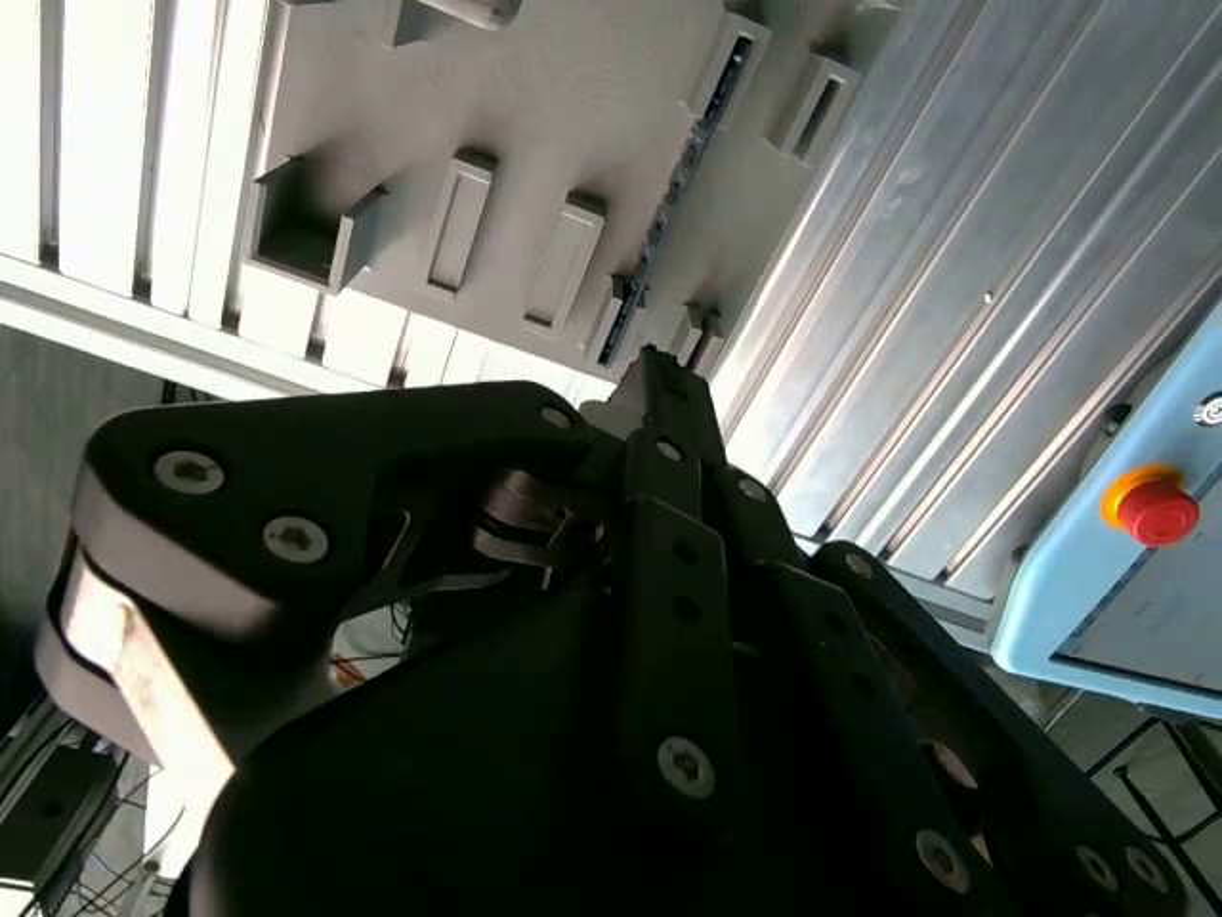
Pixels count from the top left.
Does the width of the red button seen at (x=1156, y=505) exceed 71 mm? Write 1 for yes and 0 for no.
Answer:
0
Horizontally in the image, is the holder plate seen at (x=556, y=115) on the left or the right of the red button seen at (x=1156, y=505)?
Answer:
left
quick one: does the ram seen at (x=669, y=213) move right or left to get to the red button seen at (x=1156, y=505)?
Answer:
right
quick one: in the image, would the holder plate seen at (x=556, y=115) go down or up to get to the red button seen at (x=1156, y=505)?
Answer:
down
